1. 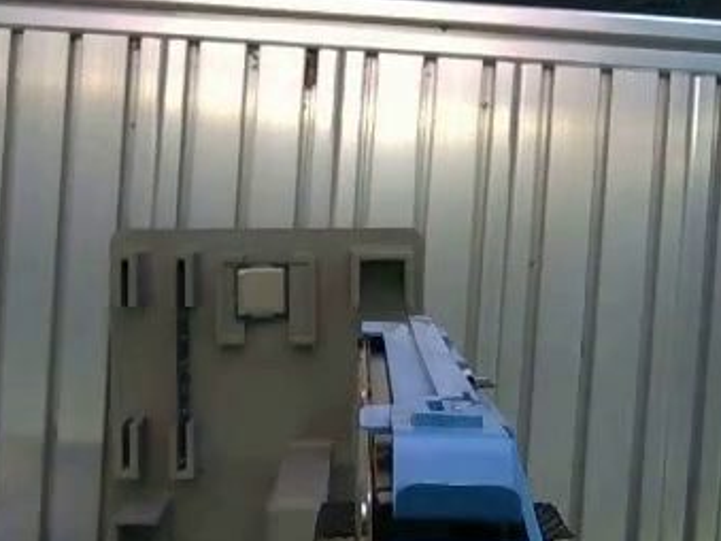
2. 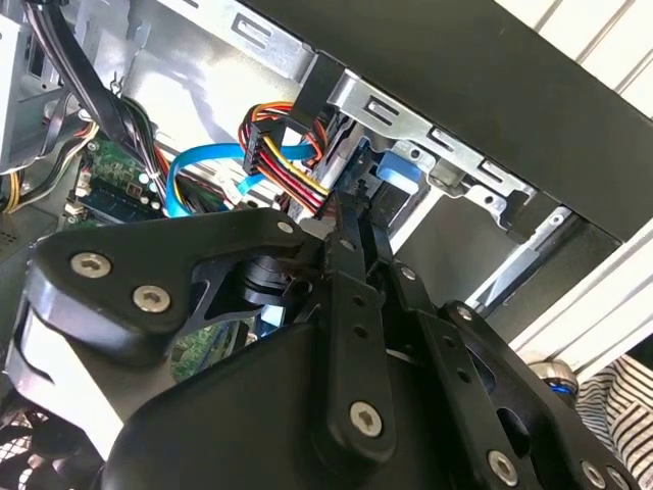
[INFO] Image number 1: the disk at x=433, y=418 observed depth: 14.0 cm.
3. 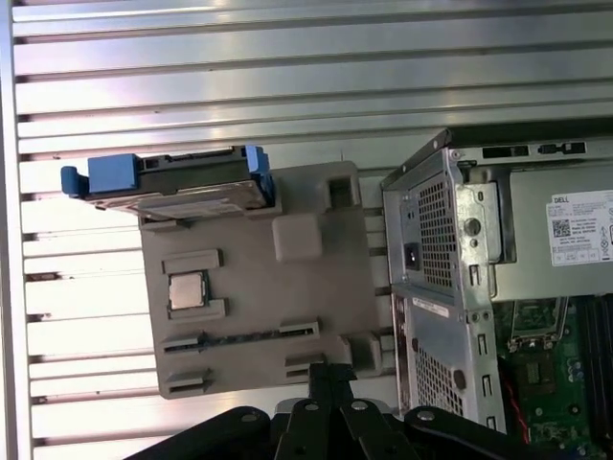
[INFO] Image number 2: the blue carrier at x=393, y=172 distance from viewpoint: 15.0 cm.
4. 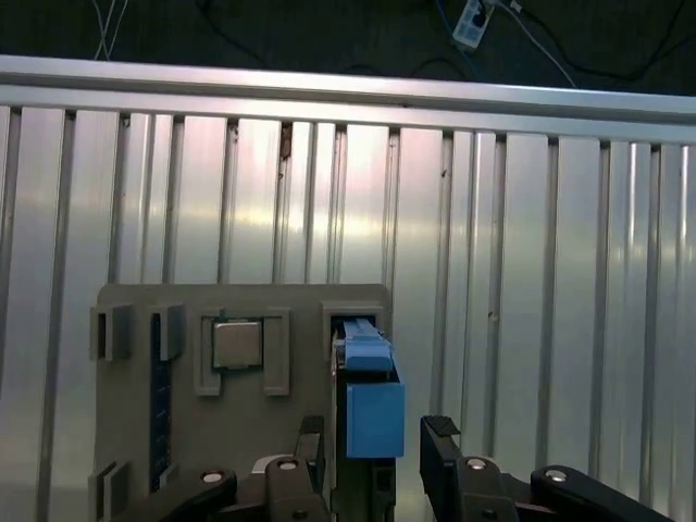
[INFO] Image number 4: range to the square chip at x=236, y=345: 29.4 cm.
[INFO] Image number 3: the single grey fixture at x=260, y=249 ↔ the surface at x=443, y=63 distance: 26.8 cm.
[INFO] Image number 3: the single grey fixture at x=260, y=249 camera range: 36.8 cm.
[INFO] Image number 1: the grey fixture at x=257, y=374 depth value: 56.6 cm.
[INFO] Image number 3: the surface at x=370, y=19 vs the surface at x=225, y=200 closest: The surface at x=225, y=200.
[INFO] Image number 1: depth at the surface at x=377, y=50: 55.8 cm.
